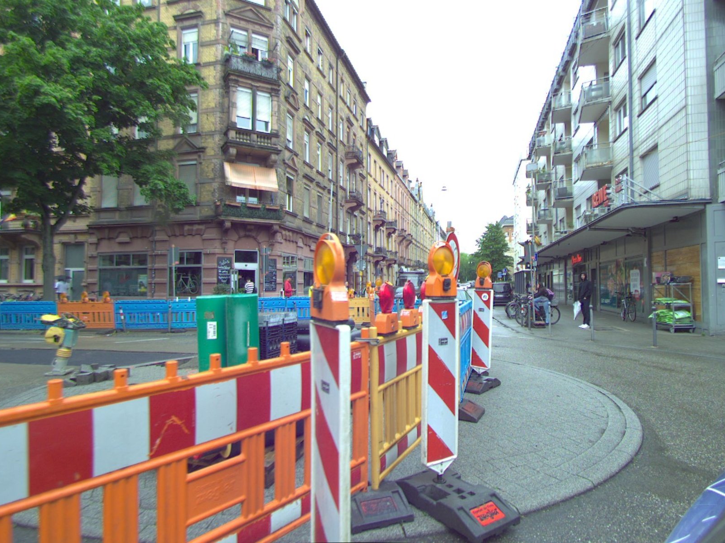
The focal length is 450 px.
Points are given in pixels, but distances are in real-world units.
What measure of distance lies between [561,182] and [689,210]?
1950 cm

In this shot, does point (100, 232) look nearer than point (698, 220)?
No

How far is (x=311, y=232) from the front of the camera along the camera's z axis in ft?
92.9

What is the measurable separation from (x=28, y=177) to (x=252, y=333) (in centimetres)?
1598

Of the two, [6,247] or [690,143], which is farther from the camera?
[6,247]

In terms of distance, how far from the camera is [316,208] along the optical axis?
29.5m

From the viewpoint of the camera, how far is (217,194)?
21926 mm

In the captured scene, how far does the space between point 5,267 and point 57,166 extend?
1346cm

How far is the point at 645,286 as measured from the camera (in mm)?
17085

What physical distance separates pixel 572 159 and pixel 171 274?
81.4 feet

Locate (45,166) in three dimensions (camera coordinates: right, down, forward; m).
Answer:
(-11.78, -3.75, 16.60)

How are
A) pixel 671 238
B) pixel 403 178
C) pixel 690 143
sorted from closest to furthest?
1. pixel 690 143
2. pixel 671 238
3. pixel 403 178

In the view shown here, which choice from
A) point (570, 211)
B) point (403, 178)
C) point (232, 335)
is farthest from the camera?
point (403, 178)

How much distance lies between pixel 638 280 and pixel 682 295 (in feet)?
12.6

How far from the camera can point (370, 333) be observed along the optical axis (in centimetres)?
1378

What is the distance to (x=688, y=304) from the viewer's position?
13686 mm

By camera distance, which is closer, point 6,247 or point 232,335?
point 232,335

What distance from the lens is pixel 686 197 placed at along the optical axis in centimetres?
1239

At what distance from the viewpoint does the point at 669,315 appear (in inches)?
534

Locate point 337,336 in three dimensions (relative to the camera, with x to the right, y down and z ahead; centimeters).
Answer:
(-41, 101, 726)

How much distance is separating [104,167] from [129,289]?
30.6 ft

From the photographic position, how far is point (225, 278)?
21.9 m

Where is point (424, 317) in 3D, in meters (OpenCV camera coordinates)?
(1.32, 0.96, 9.70)
